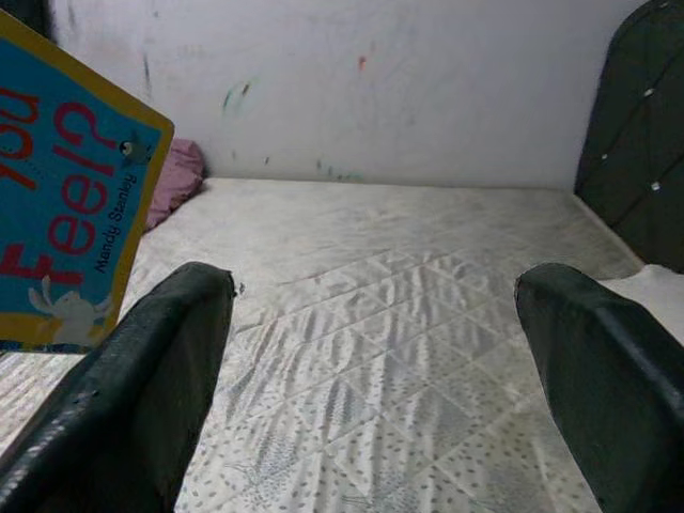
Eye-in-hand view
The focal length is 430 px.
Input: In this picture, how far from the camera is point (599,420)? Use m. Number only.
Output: 0.073
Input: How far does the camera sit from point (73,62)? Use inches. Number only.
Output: 9.7
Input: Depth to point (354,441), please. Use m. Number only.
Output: 0.570
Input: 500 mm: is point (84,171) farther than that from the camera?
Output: Nope.
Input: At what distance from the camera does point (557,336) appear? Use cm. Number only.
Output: 8.6
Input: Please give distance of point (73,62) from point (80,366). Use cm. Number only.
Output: 25.0
